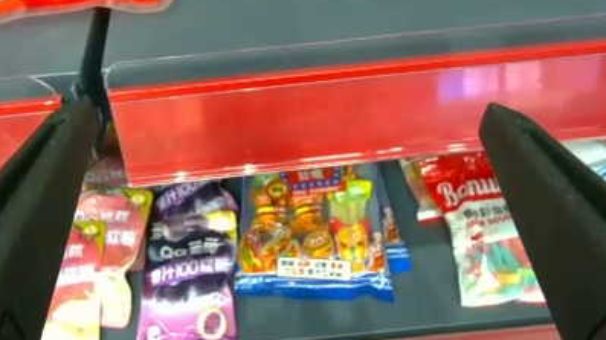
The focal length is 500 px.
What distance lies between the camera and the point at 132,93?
0.163m

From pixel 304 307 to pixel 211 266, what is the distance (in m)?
0.100

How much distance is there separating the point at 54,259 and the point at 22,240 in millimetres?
15

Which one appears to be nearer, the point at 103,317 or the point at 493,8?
the point at 493,8

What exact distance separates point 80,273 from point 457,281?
14.66 inches

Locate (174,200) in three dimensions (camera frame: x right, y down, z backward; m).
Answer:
(-0.143, 0.034, -0.553)

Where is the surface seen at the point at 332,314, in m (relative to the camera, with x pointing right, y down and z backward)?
(0.026, 0.136, -0.489)

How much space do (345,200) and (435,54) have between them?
354mm

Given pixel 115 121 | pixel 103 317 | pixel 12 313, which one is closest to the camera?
pixel 12 313

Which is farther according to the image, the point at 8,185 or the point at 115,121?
the point at 115,121

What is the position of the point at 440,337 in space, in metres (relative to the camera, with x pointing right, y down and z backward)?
(0.123, 0.152, -0.483)

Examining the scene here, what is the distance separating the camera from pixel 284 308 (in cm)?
49.0

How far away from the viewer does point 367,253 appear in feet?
1.625

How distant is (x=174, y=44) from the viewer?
172 mm

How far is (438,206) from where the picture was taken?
0.540 metres

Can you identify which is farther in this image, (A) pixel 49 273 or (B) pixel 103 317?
(B) pixel 103 317

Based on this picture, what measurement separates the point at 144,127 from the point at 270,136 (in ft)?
0.146

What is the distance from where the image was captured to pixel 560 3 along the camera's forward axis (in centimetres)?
18.5

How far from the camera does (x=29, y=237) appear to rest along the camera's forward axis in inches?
3.31

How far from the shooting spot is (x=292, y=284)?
483mm

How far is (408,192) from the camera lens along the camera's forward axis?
22.32 inches

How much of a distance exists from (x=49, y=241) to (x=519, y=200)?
100 millimetres

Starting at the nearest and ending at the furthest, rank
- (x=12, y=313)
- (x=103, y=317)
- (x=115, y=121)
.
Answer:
1. (x=12, y=313)
2. (x=115, y=121)
3. (x=103, y=317)
